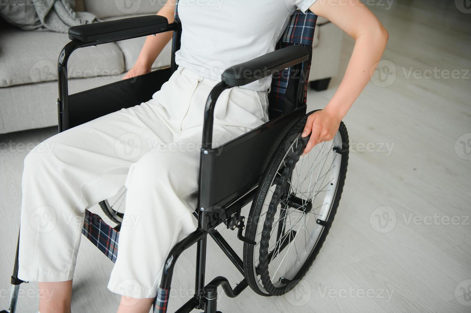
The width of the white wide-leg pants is 0.38 metres.
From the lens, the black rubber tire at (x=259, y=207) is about 1.51 metres away.
